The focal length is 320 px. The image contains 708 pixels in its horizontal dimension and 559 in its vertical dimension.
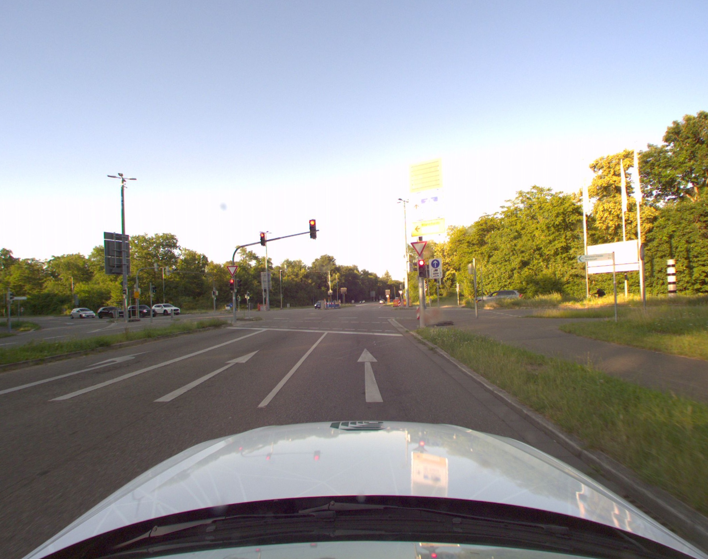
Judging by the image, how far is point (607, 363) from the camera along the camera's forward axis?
6270 millimetres

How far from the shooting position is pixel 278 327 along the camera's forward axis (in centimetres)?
1760

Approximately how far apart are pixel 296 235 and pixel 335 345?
12.1 meters

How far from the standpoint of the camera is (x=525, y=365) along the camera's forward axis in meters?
6.20

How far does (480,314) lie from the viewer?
21.7 metres

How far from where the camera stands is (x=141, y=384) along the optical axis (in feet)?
19.3

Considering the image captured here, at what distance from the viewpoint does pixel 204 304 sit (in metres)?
72.5

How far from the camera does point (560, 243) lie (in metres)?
49.7

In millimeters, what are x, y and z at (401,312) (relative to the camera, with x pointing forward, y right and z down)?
(27480, 4030, 2794)

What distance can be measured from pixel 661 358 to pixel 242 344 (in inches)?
432

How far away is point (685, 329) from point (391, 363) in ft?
28.5

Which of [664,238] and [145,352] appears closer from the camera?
[145,352]

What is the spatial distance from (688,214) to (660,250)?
14.2 ft

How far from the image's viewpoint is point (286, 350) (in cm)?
955

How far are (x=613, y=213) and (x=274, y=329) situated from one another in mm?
46613

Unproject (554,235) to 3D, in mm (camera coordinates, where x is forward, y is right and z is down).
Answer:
(51043, 31118, -6608)

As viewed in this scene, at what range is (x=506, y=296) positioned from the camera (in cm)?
2797

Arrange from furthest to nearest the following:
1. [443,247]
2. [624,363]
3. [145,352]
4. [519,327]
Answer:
[443,247] > [519,327] > [145,352] > [624,363]

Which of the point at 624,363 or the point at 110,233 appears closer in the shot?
the point at 624,363

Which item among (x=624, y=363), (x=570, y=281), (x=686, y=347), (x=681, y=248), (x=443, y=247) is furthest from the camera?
(x=443, y=247)

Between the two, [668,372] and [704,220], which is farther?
[704,220]

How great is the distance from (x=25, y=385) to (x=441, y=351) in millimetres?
8734

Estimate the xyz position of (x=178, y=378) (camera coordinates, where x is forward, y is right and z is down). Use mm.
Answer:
(6264, -3450, 1921)
